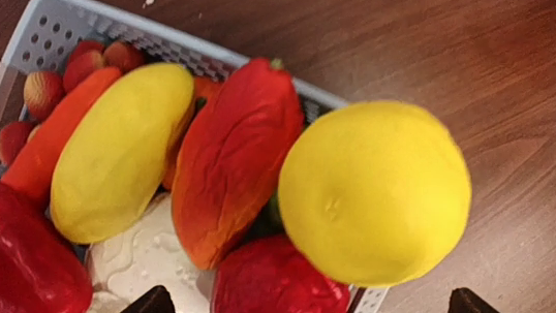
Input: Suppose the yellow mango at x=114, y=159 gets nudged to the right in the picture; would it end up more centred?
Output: Yes.
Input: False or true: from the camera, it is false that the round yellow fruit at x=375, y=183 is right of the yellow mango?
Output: False.
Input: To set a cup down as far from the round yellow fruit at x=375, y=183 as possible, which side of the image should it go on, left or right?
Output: Left.
